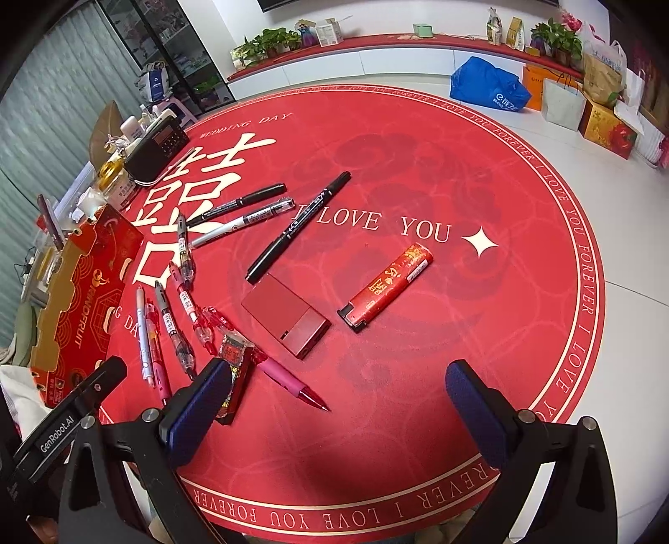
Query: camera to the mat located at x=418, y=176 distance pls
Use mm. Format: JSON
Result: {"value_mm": 223}
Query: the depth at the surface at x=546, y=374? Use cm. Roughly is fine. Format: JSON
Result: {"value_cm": 12}
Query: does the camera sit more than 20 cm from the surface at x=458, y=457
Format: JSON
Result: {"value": false}
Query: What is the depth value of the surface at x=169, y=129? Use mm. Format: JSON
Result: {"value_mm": 404}
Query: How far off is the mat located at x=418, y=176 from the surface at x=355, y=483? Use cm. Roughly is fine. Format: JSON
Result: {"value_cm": 26}
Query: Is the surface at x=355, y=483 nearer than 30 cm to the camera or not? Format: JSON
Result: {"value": true}
